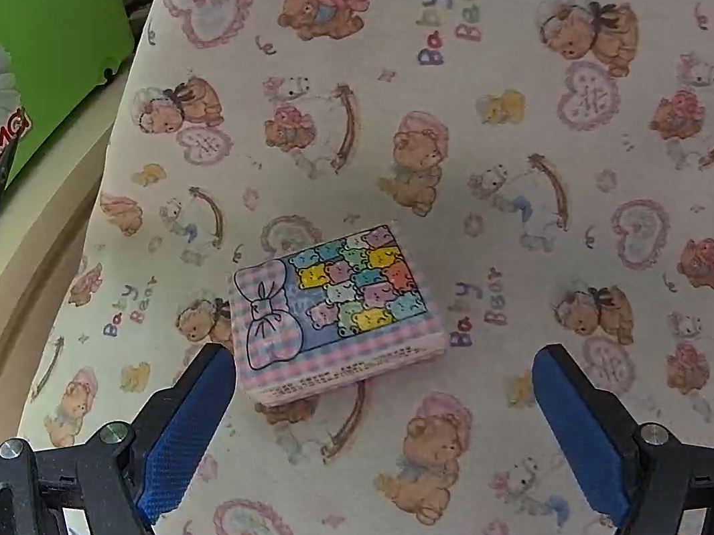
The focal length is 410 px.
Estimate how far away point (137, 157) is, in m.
0.166
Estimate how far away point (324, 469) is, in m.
0.132
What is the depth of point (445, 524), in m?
0.115
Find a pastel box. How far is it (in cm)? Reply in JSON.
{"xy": [335, 313], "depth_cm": 13.9}
